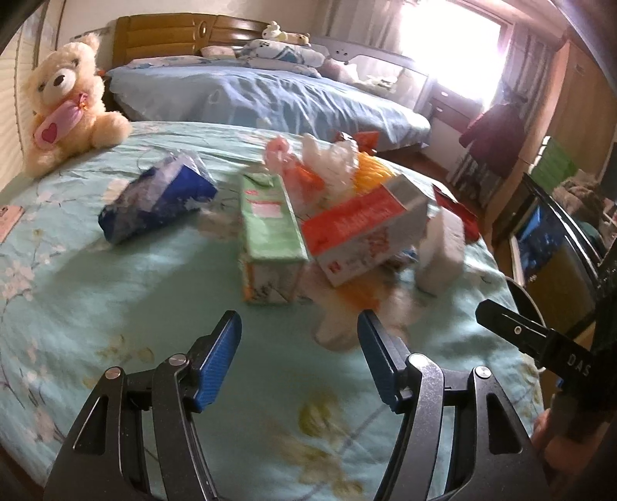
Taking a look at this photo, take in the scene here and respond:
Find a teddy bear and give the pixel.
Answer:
(66, 105)

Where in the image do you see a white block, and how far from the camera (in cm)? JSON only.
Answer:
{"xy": [442, 251], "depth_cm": 16.7}

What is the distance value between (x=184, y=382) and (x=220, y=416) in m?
0.050

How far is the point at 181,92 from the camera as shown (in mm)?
438

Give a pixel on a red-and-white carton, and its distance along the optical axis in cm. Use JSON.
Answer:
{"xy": [363, 231], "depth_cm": 14.1}

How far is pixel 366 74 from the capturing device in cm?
166.3

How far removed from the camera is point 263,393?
0.369 feet

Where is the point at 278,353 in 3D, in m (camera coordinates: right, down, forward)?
(-0.011, 0.059, 0.131)

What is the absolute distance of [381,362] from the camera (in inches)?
3.14

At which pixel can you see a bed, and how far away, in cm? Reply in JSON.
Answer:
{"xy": [95, 308], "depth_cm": 11.3}

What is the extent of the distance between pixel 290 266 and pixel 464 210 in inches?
8.88

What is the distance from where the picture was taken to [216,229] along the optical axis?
0.614 feet

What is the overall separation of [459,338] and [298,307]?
0.146m

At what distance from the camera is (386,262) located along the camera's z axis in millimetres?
194

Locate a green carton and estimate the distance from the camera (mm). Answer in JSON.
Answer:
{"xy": [270, 234], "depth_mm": 133}

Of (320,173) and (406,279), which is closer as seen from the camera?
(406,279)

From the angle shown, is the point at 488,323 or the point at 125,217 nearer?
the point at 488,323

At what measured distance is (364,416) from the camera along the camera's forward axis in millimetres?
111

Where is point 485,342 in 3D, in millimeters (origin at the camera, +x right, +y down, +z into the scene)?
(181, 85, 163)

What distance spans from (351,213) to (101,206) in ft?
0.756

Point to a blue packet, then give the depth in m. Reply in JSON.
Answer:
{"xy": [155, 200], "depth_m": 0.151}

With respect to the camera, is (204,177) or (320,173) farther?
(320,173)

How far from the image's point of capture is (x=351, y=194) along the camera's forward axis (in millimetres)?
230
